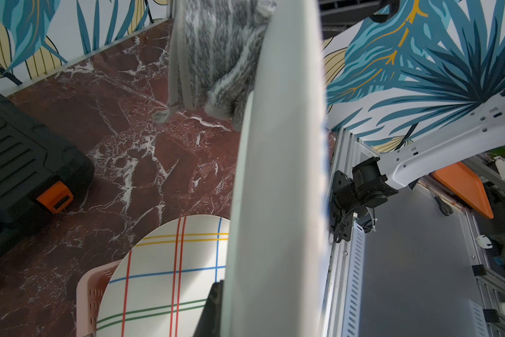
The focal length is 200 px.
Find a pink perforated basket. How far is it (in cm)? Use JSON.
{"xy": [93, 283], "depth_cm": 25.5}
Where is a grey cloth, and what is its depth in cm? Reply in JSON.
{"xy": [218, 30], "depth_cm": 10.4}
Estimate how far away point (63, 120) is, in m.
0.415
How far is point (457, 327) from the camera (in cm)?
49.6
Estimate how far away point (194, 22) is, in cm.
10.4
